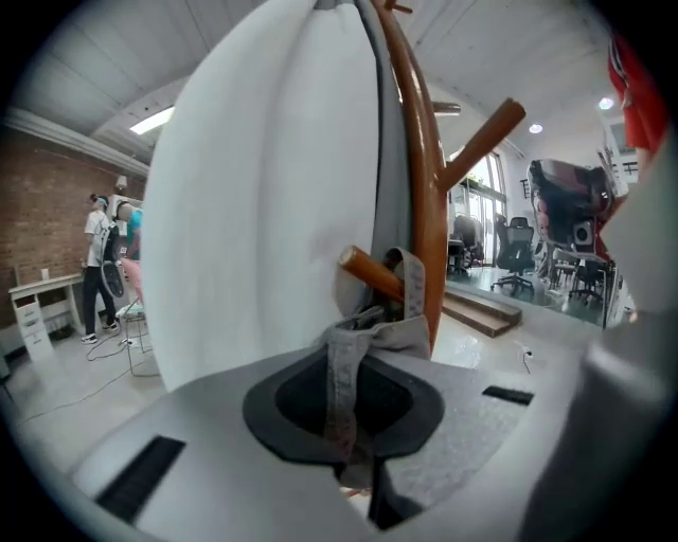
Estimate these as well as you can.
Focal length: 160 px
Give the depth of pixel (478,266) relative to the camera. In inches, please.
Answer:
136.1 in
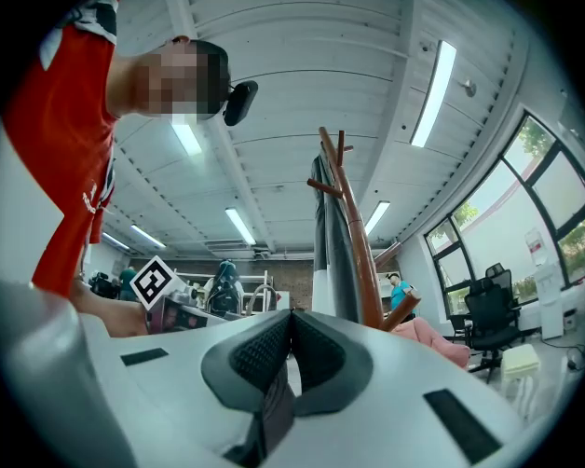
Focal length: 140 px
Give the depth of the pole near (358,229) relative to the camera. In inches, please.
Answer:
9.8 in
